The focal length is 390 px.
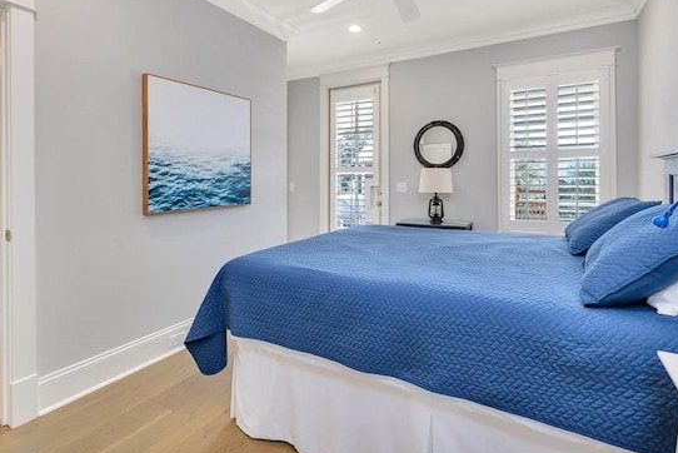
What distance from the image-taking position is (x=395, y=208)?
450cm

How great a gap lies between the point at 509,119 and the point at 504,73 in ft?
1.53

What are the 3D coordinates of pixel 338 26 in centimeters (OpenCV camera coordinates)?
(0, -194, 367)

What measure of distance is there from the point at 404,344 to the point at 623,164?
321 cm

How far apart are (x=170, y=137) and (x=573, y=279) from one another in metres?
2.51

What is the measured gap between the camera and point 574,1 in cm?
312

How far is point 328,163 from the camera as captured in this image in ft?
16.4

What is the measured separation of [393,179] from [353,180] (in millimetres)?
566

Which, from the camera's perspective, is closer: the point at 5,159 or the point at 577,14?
the point at 5,159

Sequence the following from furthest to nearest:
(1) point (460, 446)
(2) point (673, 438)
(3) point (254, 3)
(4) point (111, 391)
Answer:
(3) point (254, 3), (4) point (111, 391), (1) point (460, 446), (2) point (673, 438)

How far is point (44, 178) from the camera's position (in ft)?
6.74

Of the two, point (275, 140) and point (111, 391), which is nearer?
point (111, 391)

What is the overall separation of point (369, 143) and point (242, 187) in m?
1.96

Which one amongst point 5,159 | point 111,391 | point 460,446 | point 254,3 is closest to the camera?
point 460,446

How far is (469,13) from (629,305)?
10.1 ft

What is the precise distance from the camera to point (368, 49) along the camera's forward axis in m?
4.28

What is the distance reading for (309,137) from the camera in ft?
16.6

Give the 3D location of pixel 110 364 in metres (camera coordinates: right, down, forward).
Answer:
(-1.39, 0.84, 2.43)

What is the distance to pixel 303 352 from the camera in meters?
1.61

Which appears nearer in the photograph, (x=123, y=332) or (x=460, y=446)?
(x=460, y=446)

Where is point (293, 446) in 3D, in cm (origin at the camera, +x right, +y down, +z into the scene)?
(-20, 99, 178)

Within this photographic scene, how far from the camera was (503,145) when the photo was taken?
3.80m

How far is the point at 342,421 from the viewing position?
5.23 feet
